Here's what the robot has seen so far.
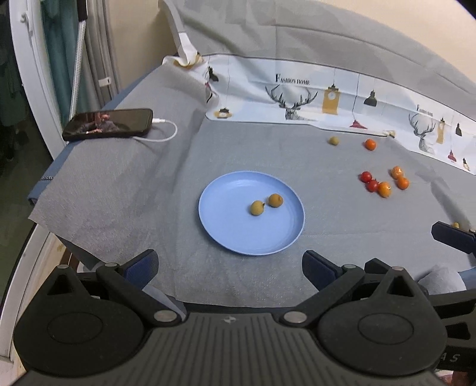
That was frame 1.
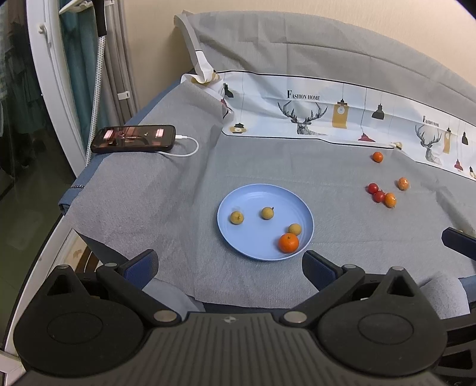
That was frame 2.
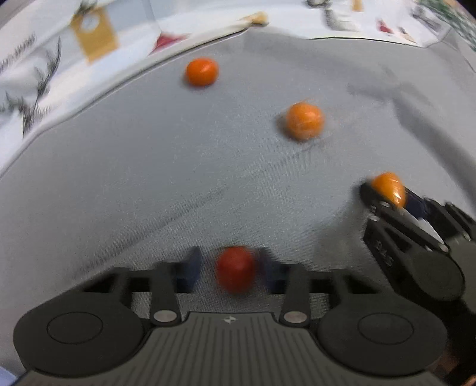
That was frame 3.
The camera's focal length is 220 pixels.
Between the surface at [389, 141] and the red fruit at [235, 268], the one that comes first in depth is the red fruit at [235, 268].
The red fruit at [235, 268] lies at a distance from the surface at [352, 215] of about 11.6 centimetres.
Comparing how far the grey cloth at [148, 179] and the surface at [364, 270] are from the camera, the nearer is the surface at [364, 270].
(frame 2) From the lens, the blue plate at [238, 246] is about 41.5 centimetres away.
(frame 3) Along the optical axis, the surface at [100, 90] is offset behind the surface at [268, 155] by 3.5 centimetres.
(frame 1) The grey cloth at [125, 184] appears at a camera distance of 28.4 centimetres.
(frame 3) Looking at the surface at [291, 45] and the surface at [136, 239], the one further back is the surface at [291, 45].
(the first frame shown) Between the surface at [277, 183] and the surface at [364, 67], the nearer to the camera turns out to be the surface at [277, 183].
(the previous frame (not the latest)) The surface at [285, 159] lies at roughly 63.2 centimetres from the camera.
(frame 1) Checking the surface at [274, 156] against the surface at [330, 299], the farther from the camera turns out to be the surface at [274, 156].
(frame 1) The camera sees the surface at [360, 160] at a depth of 57.6 centimetres.
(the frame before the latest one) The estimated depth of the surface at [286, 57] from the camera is 64.2 centimetres.
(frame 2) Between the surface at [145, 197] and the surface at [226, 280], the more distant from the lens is the surface at [226, 280].
